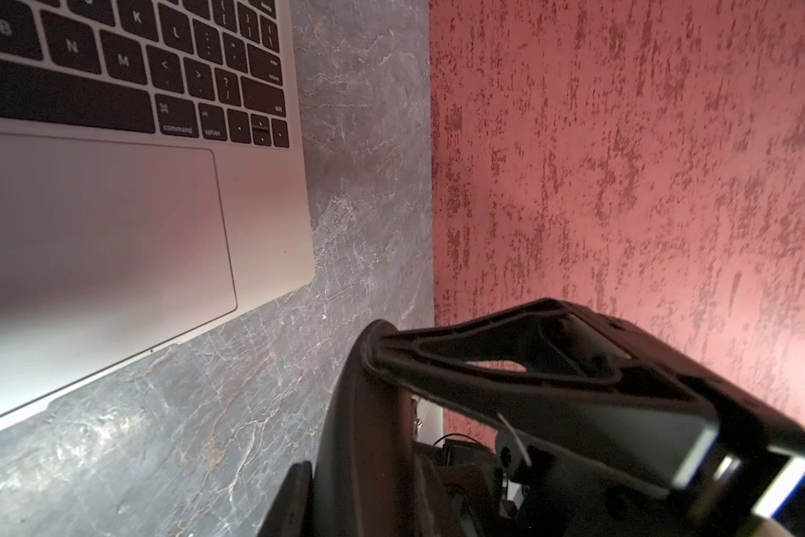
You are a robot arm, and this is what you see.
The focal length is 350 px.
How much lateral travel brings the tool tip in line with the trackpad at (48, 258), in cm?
left: 11.2 cm
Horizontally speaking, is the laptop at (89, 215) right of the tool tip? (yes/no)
no
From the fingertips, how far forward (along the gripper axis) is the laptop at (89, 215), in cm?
7.0 cm
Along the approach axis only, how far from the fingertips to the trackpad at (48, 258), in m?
0.053 m
